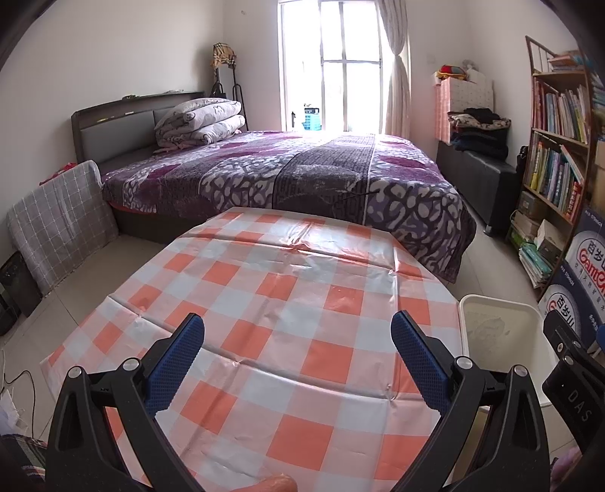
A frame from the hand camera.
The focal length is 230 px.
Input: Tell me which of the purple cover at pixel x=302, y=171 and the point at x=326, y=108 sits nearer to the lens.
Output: The purple cover at pixel x=302, y=171.
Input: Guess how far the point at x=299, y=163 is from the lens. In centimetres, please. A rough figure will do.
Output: 70 centimetres.
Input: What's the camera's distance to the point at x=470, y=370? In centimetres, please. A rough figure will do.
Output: 6 centimetres.
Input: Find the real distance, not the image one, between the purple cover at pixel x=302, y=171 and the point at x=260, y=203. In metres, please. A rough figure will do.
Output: 0.15 metres.
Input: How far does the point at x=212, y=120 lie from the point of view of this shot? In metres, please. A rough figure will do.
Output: 1.52 metres.
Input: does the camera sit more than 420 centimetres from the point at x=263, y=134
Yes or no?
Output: No.
